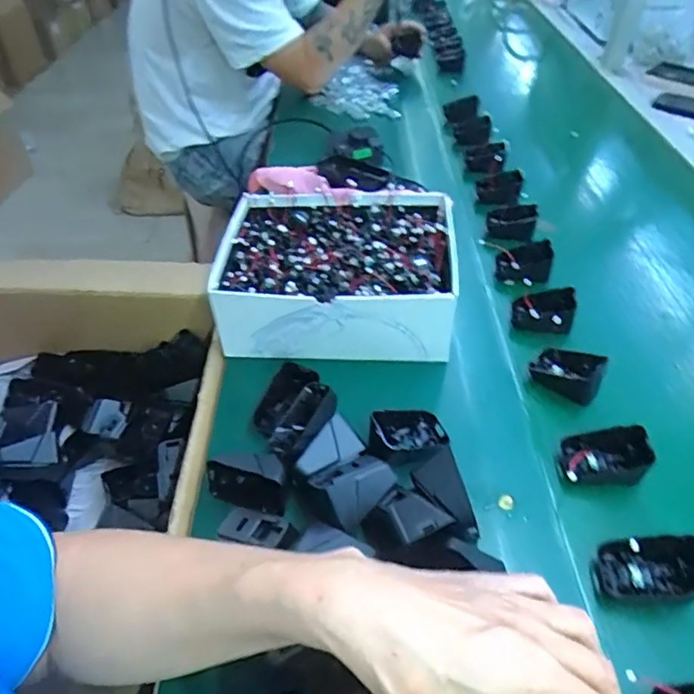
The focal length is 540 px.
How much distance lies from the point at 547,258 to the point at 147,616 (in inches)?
22.61

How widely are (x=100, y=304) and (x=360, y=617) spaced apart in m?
0.558

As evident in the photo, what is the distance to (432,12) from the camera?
5.101 ft

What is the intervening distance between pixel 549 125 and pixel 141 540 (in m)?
1.750

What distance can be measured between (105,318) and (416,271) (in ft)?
1.295

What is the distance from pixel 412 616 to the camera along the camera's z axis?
0.240 metres

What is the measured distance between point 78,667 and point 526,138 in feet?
5.844

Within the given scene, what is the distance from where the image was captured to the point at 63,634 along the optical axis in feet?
0.930

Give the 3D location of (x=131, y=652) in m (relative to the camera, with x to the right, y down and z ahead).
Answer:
(-0.112, 0.159, 0.282)

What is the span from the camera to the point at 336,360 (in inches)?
22.58

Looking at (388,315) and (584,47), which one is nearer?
(388,315)

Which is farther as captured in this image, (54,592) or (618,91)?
(618,91)

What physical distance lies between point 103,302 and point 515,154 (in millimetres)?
1350

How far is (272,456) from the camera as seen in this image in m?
0.452

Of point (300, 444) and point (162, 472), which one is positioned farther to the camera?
point (162, 472)

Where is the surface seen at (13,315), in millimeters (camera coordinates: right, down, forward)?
(-429, -40, 699)

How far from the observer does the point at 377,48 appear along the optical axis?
1246 millimetres

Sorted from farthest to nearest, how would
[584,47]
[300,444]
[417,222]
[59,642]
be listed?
[584,47]
[417,222]
[300,444]
[59,642]

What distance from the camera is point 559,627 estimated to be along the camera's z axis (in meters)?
0.268

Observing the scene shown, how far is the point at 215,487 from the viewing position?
17.91 inches

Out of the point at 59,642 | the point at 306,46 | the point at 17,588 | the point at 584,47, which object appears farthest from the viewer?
the point at 584,47

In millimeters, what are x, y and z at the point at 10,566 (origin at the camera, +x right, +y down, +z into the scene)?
(-161, 105, 260)

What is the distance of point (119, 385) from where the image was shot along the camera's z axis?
68.7 cm
